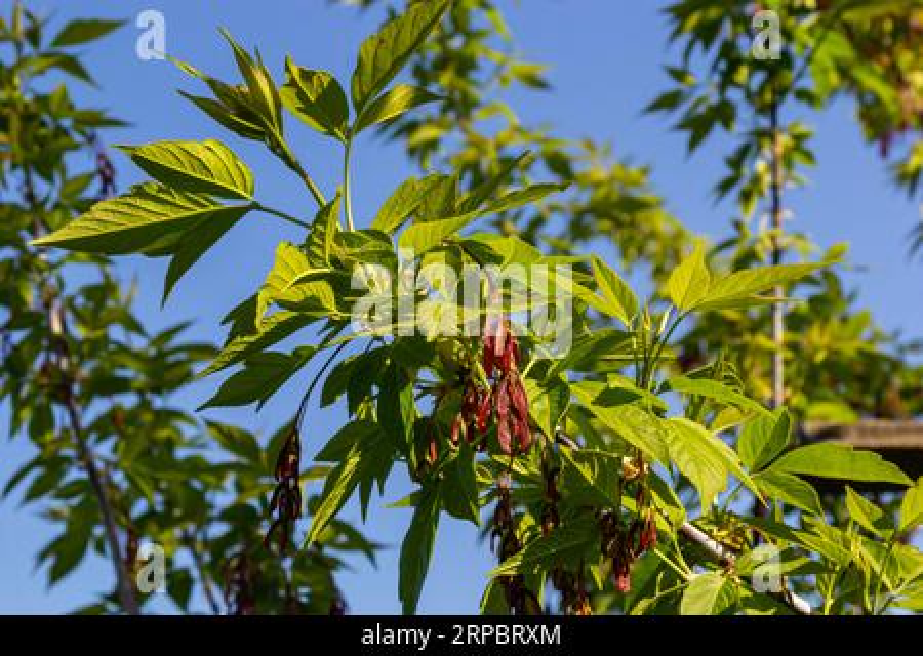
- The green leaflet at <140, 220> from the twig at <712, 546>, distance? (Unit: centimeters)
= 21.5
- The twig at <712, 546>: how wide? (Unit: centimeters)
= 0.5
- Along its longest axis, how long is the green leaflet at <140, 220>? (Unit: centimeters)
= 6.8
